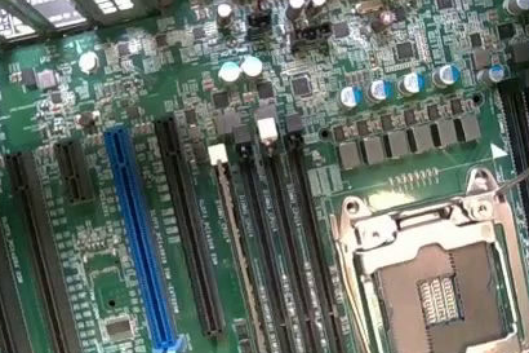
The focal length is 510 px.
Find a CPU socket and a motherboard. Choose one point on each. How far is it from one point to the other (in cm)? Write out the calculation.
CPU socket: at (435, 277), depth: about 21.4 cm
Motherboard: at (130, 210), depth: about 20.3 cm
Difference across the image: about 13.0 cm
Depth difference = 21.4 - 20.3 = 1.1 cm
Straight-line distance = sqrt(difference across the image^2 + depth difference^2) = sqrt(13.0^2 + 1.1^2) = 13.0 cm
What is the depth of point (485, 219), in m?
0.21
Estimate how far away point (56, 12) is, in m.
0.19
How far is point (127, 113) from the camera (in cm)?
21.1
